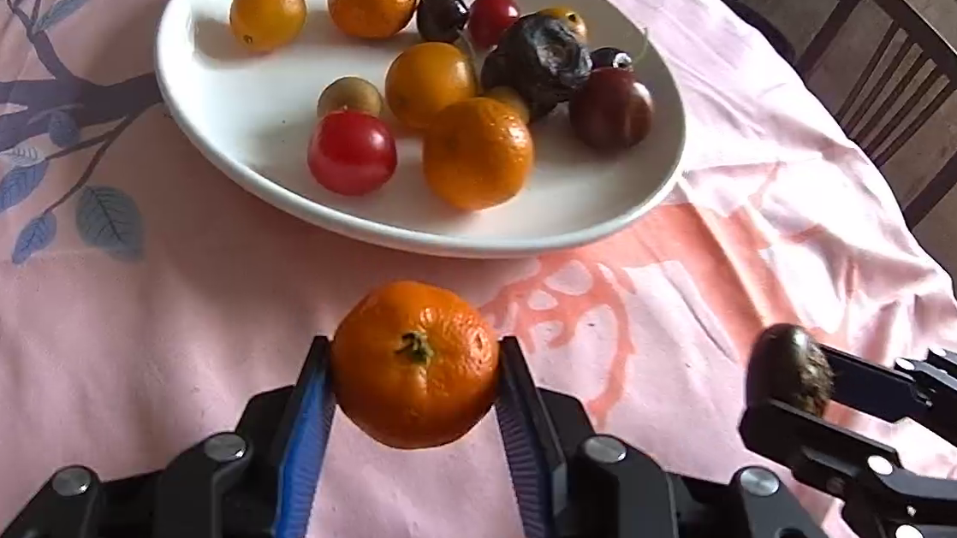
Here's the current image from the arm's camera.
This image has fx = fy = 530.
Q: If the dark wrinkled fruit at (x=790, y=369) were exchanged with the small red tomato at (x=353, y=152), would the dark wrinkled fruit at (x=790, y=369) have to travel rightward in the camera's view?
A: no
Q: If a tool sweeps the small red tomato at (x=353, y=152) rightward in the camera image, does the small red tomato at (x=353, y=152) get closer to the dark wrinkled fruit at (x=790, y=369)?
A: yes
